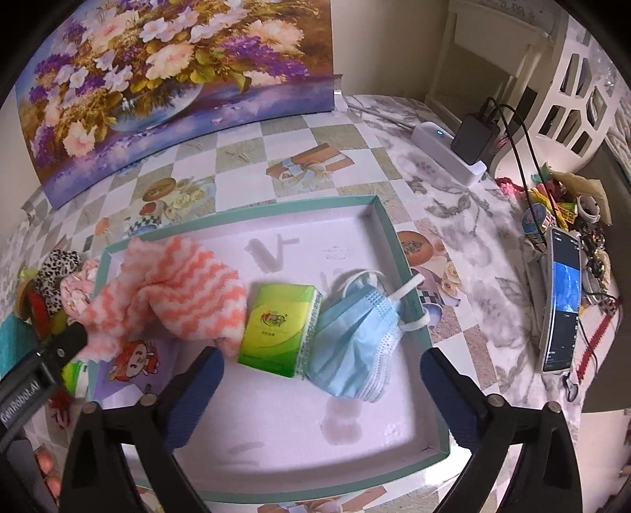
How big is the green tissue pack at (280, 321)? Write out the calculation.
True size: about 6.3 cm
Edges: (268, 372), (290, 283)
Apparent size = sqrt((290 - 268)^2 + (372 - 283)^2) = 92 px
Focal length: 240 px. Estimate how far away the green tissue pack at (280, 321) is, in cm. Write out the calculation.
Distance from the camera = focal length * true size / apparent size = 240 * 6.3 / 92 = 16.4 cm
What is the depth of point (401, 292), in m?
0.176
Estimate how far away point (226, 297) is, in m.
0.175
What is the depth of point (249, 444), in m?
0.149
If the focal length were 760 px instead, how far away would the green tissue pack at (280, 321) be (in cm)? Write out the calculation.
Distance from the camera = focal length * true size / apparent size = 760 * 6.3 / 92 = 52.0 cm
